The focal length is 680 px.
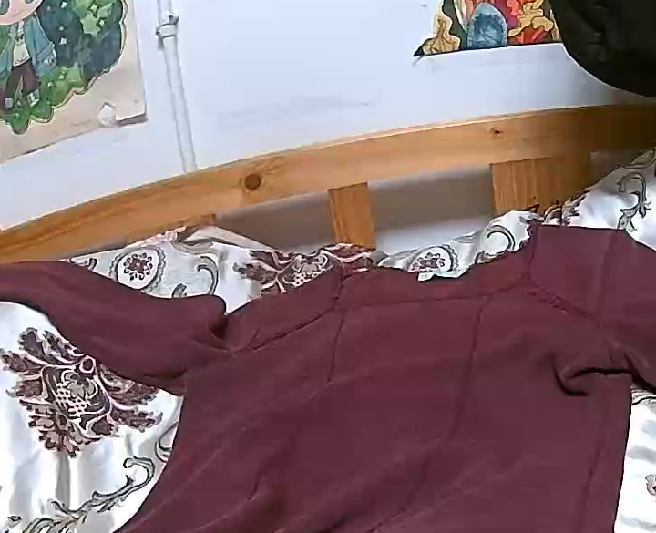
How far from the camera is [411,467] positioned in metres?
0.415

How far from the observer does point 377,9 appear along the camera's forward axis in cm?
80.4

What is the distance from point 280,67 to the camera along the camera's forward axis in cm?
83.3

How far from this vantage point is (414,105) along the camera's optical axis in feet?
2.690

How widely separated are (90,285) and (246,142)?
0.275 meters

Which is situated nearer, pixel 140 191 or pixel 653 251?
pixel 653 251

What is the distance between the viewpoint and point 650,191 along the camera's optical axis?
24.03 inches

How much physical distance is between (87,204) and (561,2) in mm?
591

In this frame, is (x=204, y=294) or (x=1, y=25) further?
(x=1, y=25)

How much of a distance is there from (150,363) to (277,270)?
0.204 metres

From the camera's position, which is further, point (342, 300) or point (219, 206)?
point (219, 206)

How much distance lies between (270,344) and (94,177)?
41.4 centimetres

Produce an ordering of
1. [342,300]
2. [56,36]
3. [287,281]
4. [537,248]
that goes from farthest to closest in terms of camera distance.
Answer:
1. [56,36]
2. [287,281]
3. [342,300]
4. [537,248]

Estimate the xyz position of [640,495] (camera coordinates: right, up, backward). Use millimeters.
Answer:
(176, -126, -337)

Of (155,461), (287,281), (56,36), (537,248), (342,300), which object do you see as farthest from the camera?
(56,36)

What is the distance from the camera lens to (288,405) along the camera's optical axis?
52.4 cm

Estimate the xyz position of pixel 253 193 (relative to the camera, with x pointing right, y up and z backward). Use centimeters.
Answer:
(-8.9, 8.7, -79.9)

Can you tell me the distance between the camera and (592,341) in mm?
476

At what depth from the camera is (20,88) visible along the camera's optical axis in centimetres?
86.2

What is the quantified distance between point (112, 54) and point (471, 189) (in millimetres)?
501

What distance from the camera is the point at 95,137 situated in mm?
868

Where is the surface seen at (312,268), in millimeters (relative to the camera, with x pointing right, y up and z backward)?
(-17, -2, -765)

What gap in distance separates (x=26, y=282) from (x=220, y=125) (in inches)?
12.37
